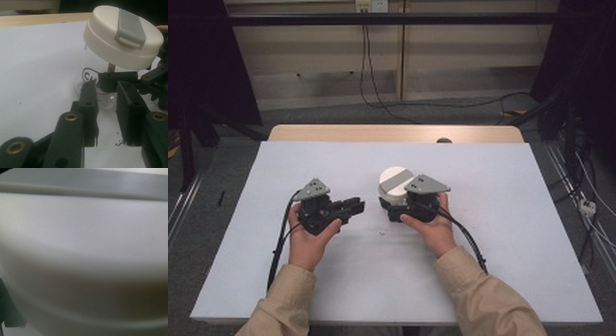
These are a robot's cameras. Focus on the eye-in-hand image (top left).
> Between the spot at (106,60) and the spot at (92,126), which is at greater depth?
the spot at (106,60)
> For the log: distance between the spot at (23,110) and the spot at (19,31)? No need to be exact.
205 mm
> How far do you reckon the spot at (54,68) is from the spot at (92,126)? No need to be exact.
196 mm
